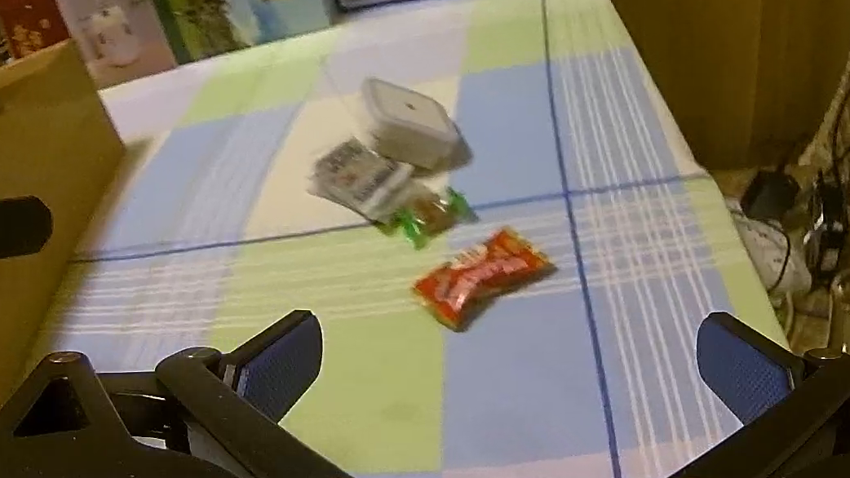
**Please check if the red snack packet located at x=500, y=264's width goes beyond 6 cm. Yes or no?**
No.

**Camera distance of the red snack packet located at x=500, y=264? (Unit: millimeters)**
Roughly 321 mm.

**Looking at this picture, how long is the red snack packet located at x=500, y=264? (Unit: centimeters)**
Roughly 6.6 cm.

